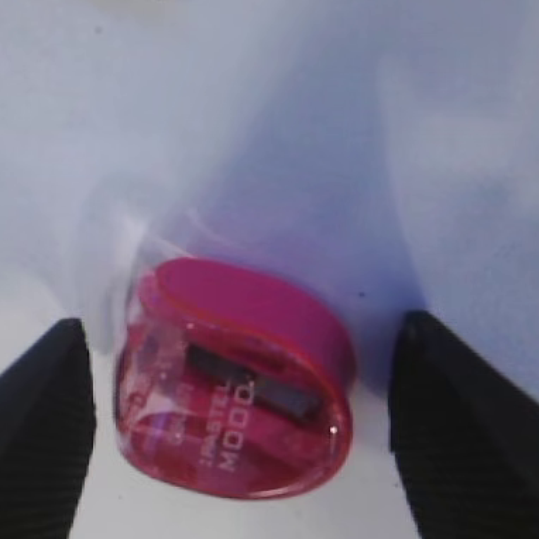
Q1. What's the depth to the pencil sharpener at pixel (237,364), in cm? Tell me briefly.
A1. The z-distance from the camera to the pencil sharpener at pixel (237,364) is 11.0 cm.

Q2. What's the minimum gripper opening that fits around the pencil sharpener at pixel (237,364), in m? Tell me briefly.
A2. The pencil sharpener at pixel (237,364) measures 0.040 m across.

